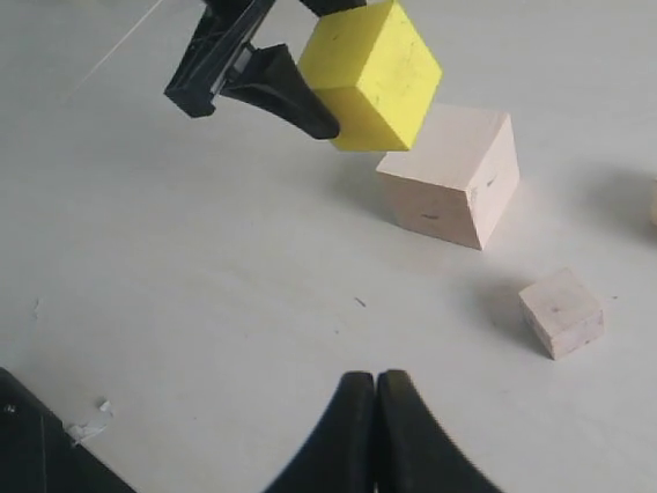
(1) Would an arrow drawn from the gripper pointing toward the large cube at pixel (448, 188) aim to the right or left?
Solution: right
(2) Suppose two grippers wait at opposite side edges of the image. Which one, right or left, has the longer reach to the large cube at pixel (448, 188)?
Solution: left
